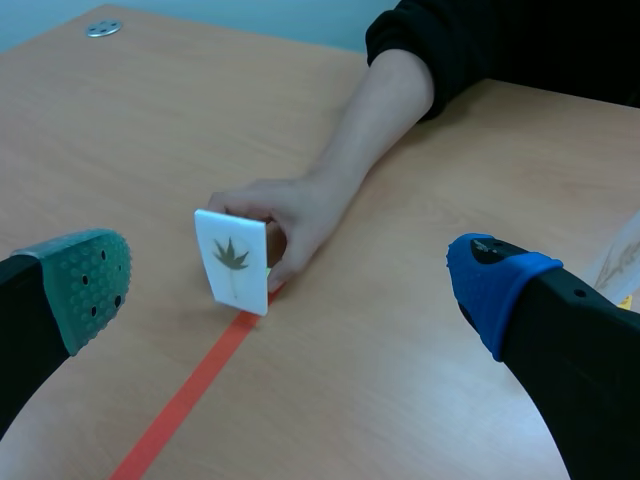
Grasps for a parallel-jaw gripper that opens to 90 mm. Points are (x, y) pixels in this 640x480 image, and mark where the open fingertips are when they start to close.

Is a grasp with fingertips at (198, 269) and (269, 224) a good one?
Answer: Yes

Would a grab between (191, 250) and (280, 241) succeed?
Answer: Yes

